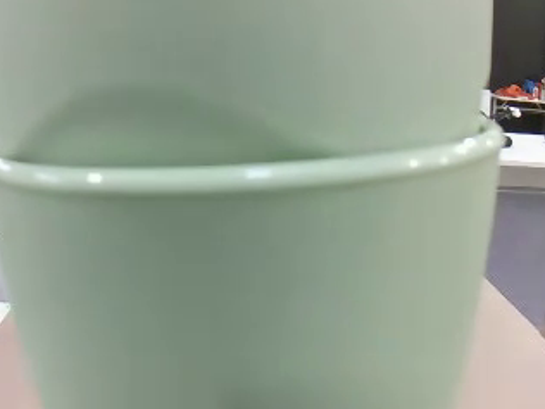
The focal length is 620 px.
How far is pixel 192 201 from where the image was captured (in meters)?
0.06

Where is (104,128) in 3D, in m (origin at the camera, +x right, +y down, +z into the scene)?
(-0.017, -0.008, 0.062)

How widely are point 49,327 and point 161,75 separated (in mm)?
35

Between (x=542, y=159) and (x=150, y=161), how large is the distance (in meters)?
1.93

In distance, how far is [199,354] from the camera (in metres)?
0.07

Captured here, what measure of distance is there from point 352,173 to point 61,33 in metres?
0.03

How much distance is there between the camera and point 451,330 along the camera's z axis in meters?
0.08

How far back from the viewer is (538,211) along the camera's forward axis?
4781 mm

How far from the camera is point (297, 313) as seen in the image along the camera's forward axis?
2.57 inches

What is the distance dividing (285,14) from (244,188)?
1.8cm

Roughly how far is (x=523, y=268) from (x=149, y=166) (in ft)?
12.41

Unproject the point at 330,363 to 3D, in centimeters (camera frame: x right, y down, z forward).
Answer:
(0.7, 1.8, 6.8)

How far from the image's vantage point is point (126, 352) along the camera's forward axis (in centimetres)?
6.8

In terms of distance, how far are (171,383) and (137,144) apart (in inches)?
1.09

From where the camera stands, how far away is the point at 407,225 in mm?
66

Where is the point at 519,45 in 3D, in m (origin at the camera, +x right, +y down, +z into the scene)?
(2.441, -1.560, 5.593)

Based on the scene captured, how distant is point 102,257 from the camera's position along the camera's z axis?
0.06 m

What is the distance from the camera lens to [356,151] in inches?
2.49
